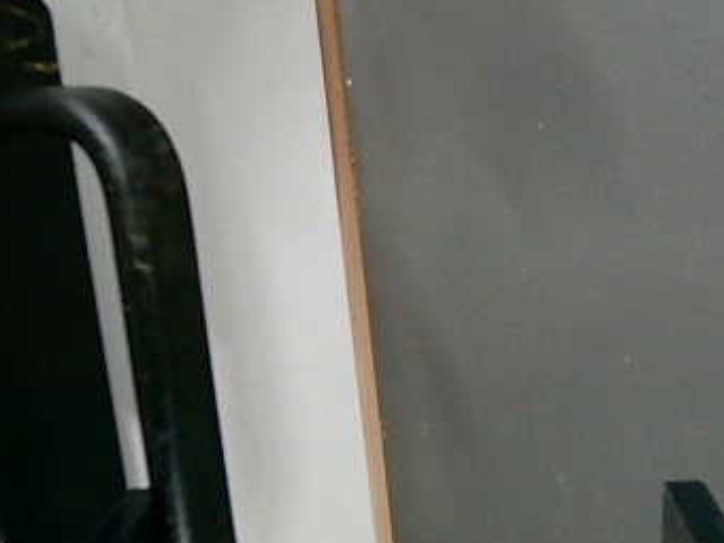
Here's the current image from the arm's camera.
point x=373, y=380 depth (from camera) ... 12.2 inches
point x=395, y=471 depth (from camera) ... 12.4 inches
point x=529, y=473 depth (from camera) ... 11.4 inches
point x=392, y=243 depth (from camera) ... 11.6 inches
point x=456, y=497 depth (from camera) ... 12.1 inches
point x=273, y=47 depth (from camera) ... 9.9 inches
